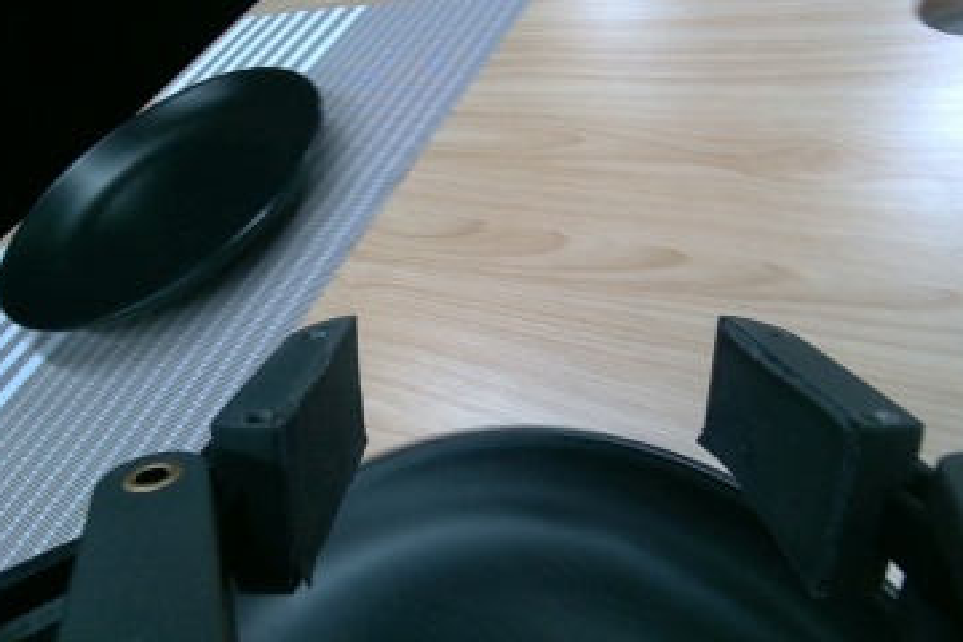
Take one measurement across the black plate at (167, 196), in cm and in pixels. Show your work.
Real size ≈ 20.2 cm
Edge pixels: (11, 317), (314, 89)
Size in pixels = √((314 − 11)² + (317 − 89)²) = 379 px
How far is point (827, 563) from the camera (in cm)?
7.2
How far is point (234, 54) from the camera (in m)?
0.483
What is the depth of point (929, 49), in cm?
24.1
